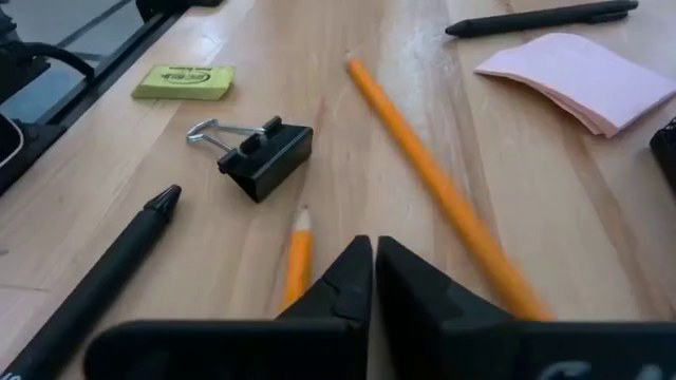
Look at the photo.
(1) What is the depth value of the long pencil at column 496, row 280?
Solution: 10.5 cm
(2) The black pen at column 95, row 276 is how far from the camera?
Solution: 10.1 cm
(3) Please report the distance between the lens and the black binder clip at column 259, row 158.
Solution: 12.7 cm
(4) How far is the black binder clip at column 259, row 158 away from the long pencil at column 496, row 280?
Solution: 9.0 cm
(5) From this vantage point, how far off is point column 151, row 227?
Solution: 11.3 cm
